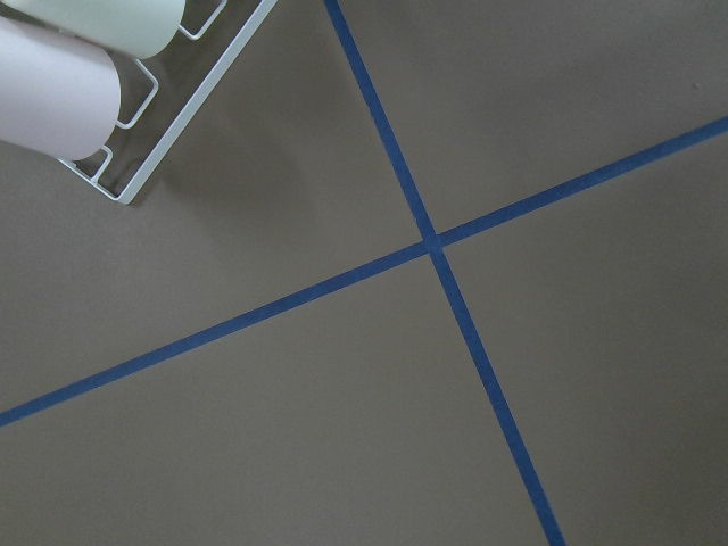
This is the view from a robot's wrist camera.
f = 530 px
Input: Am I right that pixel 688,418 is closer to the camera than pixel 130,411, or not? Return JSON.
Output: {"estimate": true}
Input: What's the camera depth reading for pixel 358,496 in metres? Return JSON.
Output: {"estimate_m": 0.368}
Input: Need depth of pixel 79,267 from the camera. Answer in metres. Return JSON.
Output: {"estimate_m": 0.412}
Input: Tell me the distance from the viewpoint to pixel 432,184. Answer in metres. Return JSON.
Output: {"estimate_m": 0.378}
Input: If I'm looking through this camera, how far away is pixel 528,276 in metres? Return JSON.
Output: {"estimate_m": 0.364}
Input: Check: pixel 276,363 nearer than 0.3 metres to camera? Return JSON.
Output: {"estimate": false}
